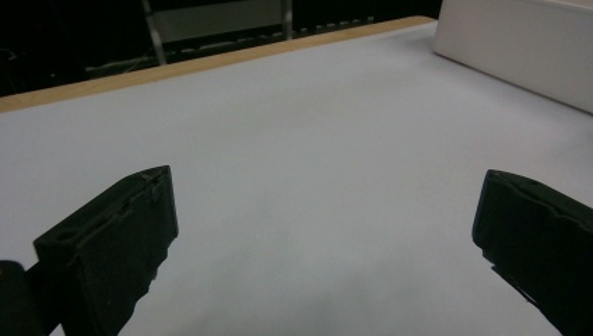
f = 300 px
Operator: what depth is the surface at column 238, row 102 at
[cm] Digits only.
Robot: 33.9
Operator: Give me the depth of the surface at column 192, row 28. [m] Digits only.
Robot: 1.607
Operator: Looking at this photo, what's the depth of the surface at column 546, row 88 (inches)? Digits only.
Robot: 13.7
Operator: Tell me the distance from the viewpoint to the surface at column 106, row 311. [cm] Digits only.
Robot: 6.2
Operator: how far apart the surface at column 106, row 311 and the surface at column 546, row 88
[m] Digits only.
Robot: 0.452
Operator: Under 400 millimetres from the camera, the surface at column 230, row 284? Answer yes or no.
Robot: Yes
